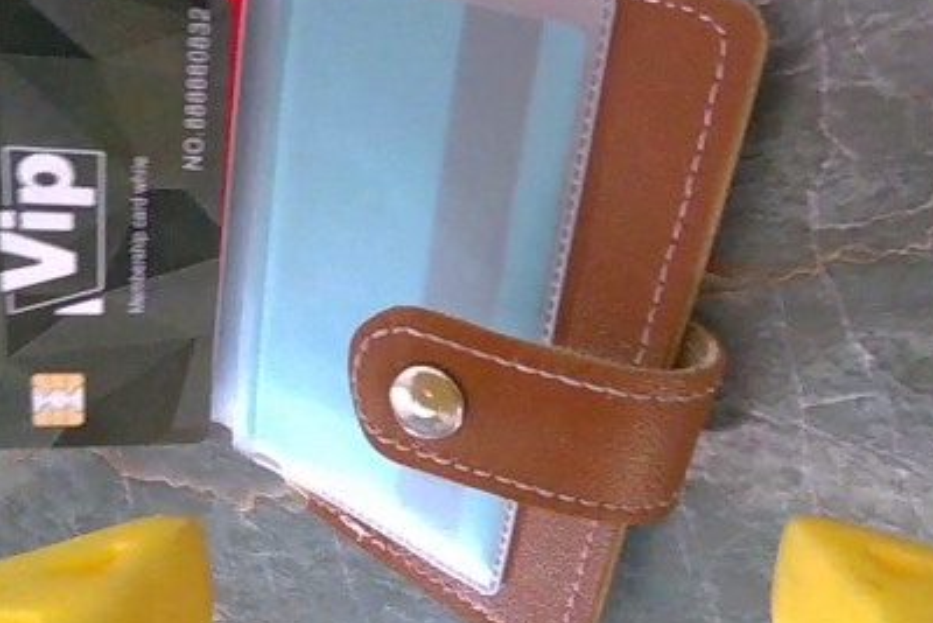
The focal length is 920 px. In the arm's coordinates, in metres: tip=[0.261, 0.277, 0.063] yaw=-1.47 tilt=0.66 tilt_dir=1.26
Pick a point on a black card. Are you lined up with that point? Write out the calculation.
Black card: pixel (38, 108)
Spot straight below the gripper: (591, 482)
Error right in the picture ≈ -0.091 m
Error up in the picture ≈ 0.041 m
Picture right, in the arm's axes = (cos(yaw), sin(yaw)) = (cos(-1.47), sin(-1.47)) = (0.101, -0.995)
Picture up, in the arm's axes = (-sin(yaw), cos(yaw)) = (0.995, 0.101)
Move = error right × picture right + error up × picture up = -0.091 × (0.101, -0.995) + 0.041 × (0.995, 0.101) = (0.032, 0.095) m
Target = tip + move = (0.261, 0.277) + (0.032, 0.095) = (0.293, 0.372) m
Distance to move = √(0.032² + 0.095²) = 0.100 m
Lined up (within 0.02 m)? 0.100 ≥ 0.02, so no
